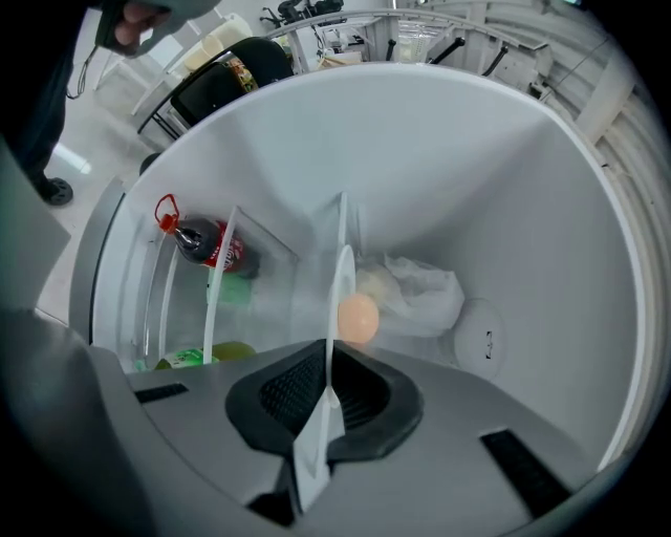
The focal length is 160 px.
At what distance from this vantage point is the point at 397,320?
0.251 m

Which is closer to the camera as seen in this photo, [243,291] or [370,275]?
[370,275]

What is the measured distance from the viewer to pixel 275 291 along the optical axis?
49.0 centimetres

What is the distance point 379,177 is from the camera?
182 millimetres

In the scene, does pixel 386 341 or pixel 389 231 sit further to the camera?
pixel 386 341

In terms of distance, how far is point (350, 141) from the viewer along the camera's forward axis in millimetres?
138

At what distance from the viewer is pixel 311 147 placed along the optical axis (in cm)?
14.8

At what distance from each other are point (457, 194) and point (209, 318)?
0.415 meters

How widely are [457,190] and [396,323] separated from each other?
227 mm

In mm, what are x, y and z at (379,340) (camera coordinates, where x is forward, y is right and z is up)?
(373, 111, -190)

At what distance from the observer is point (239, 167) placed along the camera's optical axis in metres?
0.171

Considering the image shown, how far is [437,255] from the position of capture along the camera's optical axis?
0.320 metres

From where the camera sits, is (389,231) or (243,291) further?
(243,291)

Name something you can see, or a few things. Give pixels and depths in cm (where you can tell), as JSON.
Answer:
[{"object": "white bag", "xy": [419, 295], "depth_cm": 23.5}, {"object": "egg", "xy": [356, 318], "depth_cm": 14.4}, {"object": "plate", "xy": [341, 288]}]

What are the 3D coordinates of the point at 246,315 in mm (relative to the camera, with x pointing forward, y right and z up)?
(483, -298, -168)

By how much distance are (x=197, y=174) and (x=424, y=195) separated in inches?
13.19

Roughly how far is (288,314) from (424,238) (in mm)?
419

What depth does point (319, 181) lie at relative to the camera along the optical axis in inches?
7.82
